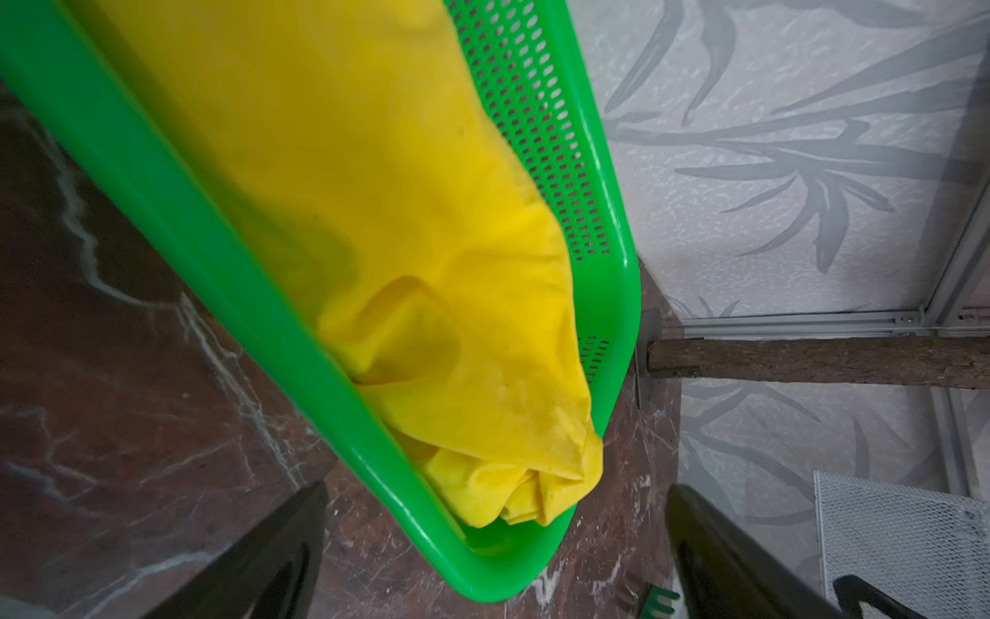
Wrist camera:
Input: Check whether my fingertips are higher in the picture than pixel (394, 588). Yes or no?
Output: Yes.
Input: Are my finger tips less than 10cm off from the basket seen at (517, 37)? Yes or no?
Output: No.
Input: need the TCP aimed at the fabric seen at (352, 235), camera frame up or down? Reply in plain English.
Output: Going by the hand-eye camera, the hand must shift toward the fabric seen at (352, 235) up.
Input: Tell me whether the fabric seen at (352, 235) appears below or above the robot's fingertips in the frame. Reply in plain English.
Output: In the frame, the fabric seen at (352, 235) is above the robot's fingertips.
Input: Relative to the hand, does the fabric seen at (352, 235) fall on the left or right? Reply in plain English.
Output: For alignment with the fabric seen at (352, 235), the direction of travel is left.
